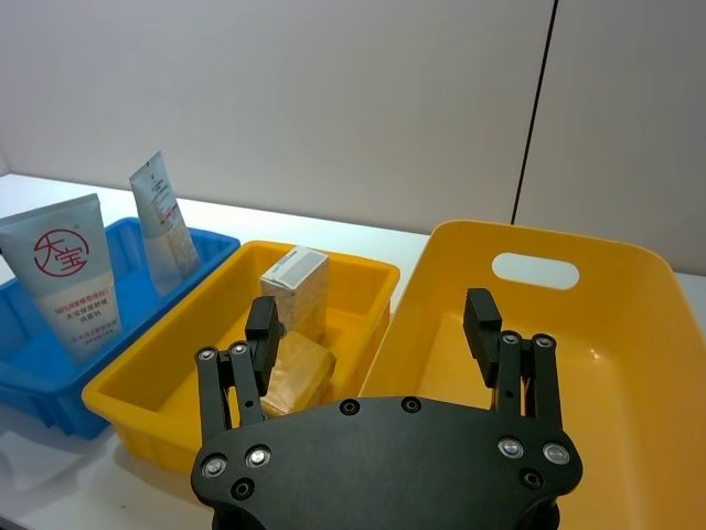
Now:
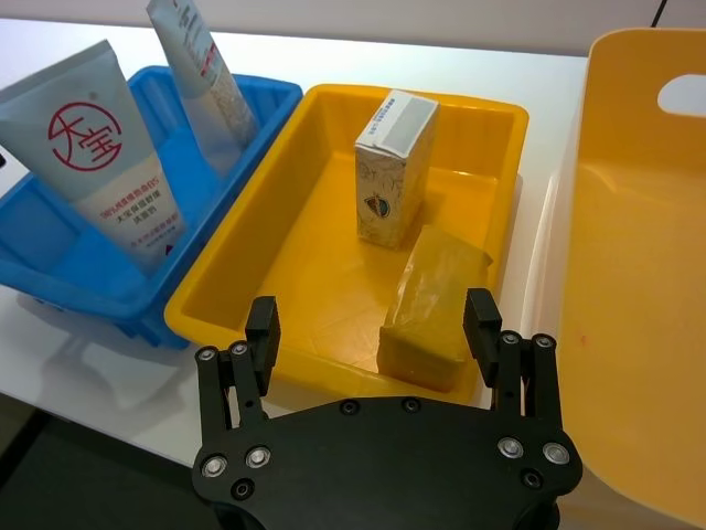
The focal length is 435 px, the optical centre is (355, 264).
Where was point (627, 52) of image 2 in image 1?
[463, 235]
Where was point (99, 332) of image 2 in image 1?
[20, 422]
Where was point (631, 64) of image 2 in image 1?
[468, 243]
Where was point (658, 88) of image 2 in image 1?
[489, 261]
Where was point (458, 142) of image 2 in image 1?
[353, 289]
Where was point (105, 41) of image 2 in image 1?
[95, 194]
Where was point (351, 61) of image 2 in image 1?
[292, 228]
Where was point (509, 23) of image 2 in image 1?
[411, 212]
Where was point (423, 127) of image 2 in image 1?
[312, 271]
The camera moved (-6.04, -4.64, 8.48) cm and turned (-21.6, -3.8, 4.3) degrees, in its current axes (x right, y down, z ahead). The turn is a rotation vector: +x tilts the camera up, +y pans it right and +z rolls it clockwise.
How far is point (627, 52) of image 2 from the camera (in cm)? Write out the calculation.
Same point in image 1: (463, 235)
Lens distortion: small
With the camera's turn undone = (463, 235) rotated by (21.6, 3.8, -4.3) degrees = (499, 44)
Parallax in x = 499 - 627 = -128 px
Pixels from centre = 499 - 355 = 144 px
Depth = (focal length * move right - pixels from centre * move ahead) / parallax = (435 * (-6.04) - 144 * 8.48) / (-128) = (-2627.4 - 1221.12) / (-128) = -3848.52 / (-128) = 30.1 cm
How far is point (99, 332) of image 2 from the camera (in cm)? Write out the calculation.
Same point in image 1: (20, 422)
Lens distortion: small
With the camera's turn undone = (20, 422) rotated by (21.6, 3.8, -4.3) degrees = (89, 269)
Parallax in y = 269 - 332 = -63 px
Pixels from centre = 269 - 264 = 5 px
Depth = (focal length * move down - pixels from centre * move ahead) / parallax = (435 * (-4.64) - 5 * 8.48) / (-63) = (-2018.4 - 42.4) / (-63) = -2060.8 / (-63) = 32.7 cm
